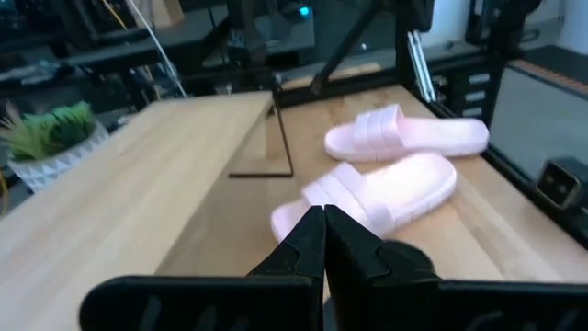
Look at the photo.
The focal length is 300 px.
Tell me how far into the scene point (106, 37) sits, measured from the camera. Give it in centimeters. approx. 102.4 centimeters
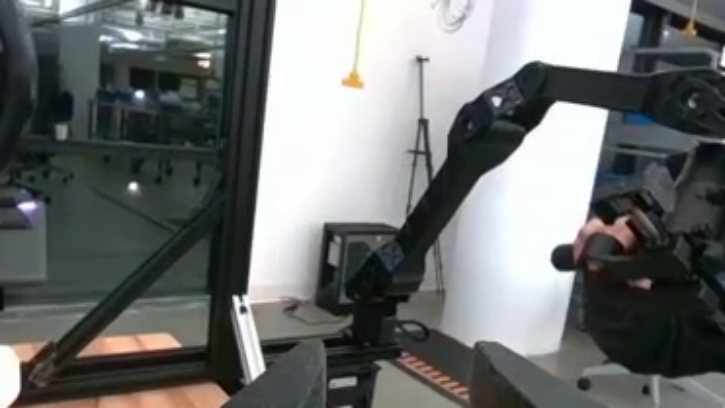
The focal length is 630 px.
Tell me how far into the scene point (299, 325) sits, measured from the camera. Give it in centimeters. approx. 332.5 centimeters
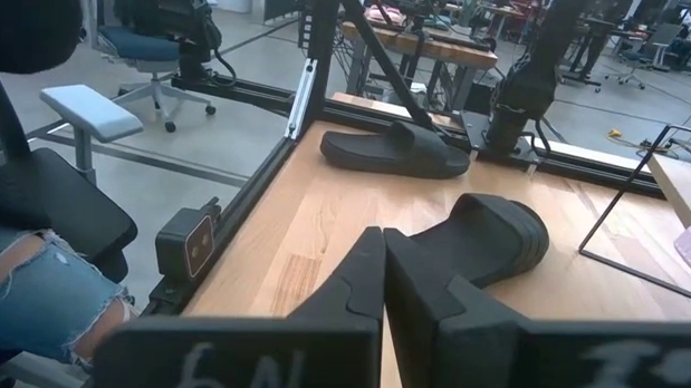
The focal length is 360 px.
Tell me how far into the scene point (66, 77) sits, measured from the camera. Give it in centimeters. approx. 258.7 centimeters
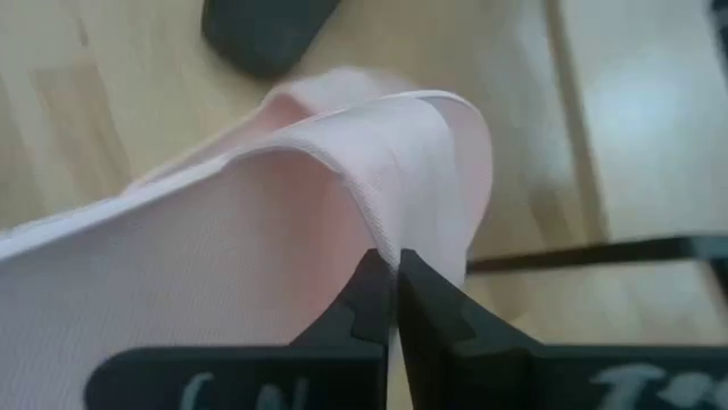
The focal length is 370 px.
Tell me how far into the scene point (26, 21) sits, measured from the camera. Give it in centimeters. approx. 22.7 centimeters
